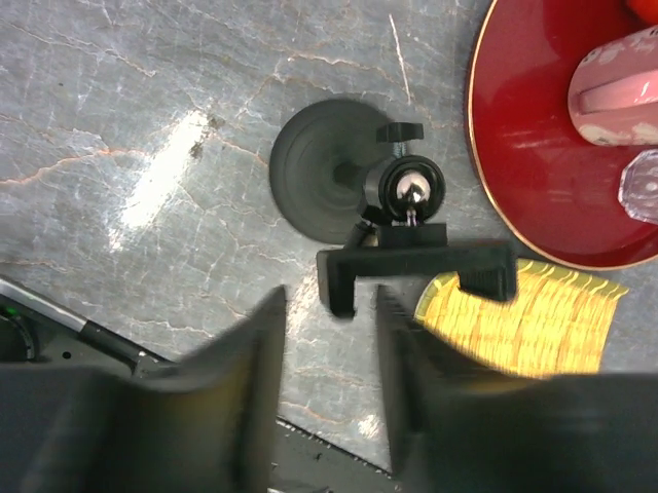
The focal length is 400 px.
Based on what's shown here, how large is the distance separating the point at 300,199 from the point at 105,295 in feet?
0.564

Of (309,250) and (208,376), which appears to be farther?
(309,250)

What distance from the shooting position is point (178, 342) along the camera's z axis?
13.16 inches

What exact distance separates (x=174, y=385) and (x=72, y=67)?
306 mm

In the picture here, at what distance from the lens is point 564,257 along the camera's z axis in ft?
1.208

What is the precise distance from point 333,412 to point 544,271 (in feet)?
0.749

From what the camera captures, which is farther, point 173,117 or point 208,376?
point 173,117

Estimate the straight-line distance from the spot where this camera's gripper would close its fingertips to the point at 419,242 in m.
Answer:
0.041

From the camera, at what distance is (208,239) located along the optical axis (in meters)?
0.322

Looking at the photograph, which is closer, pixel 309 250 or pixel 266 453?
pixel 266 453

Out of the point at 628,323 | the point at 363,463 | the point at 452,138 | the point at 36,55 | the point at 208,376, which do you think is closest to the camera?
the point at 208,376

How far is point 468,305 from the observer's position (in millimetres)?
367

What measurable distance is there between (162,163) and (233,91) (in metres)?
0.077

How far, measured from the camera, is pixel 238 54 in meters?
0.300

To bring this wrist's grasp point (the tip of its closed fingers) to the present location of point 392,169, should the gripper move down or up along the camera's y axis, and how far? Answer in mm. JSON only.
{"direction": "up", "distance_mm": 50}

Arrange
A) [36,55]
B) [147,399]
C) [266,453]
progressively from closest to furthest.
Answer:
[147,399] → [266,453] → [36,55]

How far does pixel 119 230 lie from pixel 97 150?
0.061 metres

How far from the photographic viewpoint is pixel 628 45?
0.299 m

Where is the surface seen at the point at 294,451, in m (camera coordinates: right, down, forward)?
(-0.038, 0.190, 0.374)

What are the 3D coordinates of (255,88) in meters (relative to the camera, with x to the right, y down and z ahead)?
(-0.061, -0.122, 0.307)

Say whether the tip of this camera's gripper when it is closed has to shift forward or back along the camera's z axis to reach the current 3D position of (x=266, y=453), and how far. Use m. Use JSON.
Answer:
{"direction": "back", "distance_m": 0.045}

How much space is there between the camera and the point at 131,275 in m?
0.317

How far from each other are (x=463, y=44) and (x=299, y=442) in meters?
0.378

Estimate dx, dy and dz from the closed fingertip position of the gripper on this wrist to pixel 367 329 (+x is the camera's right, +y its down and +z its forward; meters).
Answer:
(0.031, 0.055, 0.216)

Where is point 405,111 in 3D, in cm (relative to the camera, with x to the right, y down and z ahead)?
(5.8, -11.3, 33.2)

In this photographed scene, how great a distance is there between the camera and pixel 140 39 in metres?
0.286

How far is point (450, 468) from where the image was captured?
0.060m
